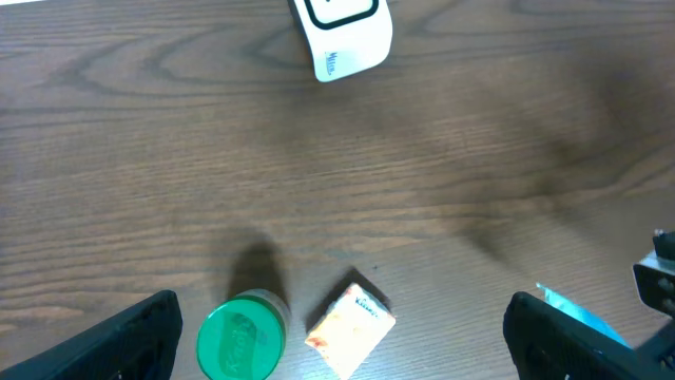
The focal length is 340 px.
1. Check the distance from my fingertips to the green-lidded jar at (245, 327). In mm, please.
191 mm.
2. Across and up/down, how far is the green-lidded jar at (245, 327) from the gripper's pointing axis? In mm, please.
72 mm left, 135 mm down.
